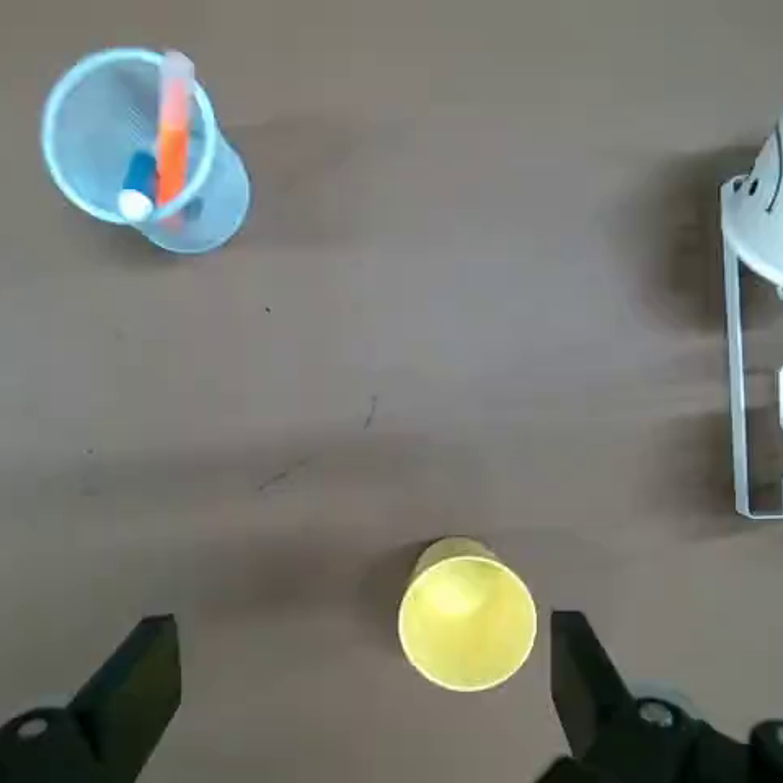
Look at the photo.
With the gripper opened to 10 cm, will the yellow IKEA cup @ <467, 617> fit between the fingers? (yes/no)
yes

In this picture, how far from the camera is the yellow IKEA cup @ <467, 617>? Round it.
about 40 cm

